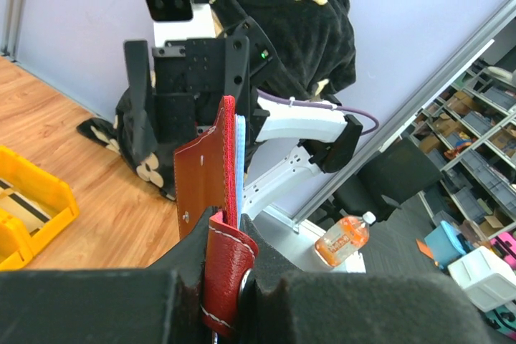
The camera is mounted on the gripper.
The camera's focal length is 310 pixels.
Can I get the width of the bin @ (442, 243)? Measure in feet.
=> 1.1 feet
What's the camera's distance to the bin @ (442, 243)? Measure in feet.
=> 12.1 feet
